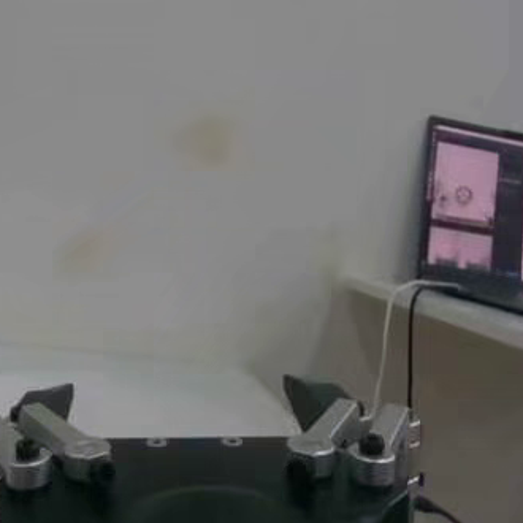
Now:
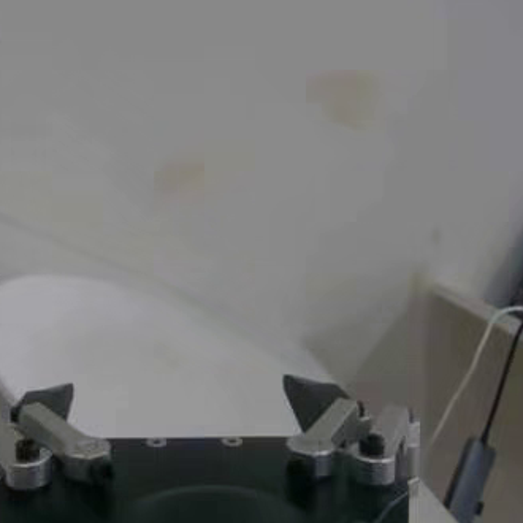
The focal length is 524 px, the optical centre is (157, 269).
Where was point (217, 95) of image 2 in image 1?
[93, 171]
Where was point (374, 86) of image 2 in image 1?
[231, 124]
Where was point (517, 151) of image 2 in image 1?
[378, 142]
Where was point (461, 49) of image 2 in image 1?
[297, 72]
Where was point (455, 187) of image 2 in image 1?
[334, 189]
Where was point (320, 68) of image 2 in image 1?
[178, 123]
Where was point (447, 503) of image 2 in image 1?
hidden
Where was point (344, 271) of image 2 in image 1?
[260, 291]
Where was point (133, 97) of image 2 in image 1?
[19, 194]
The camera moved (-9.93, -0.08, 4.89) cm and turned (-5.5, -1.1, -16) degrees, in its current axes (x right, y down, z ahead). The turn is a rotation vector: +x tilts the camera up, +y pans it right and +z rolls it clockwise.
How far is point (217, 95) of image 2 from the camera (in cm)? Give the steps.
Same point in image 1: (93, 171)
Lens distortion: small
Corrected for the turn = (93, 171) rotated by (5.5, 1.1, 16) degrees = (139, 106)
Shift in x = 139 - 217 = -78 px
Pixels from centre = 139 - 157 = -18 px
Depth = (focal length * move right - pixels from centre * move ahead) / shift = (524 * (-9.93) - (-18) * 4.89) / (-78) = (-5203.32 - (-88.02)) / (-78) = -5115.3 / (-78) = 65.6 cm
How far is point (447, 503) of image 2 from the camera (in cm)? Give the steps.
Same point in image 1: hidden, so can't triangulate
Estimated depth ~ 51.1 cm
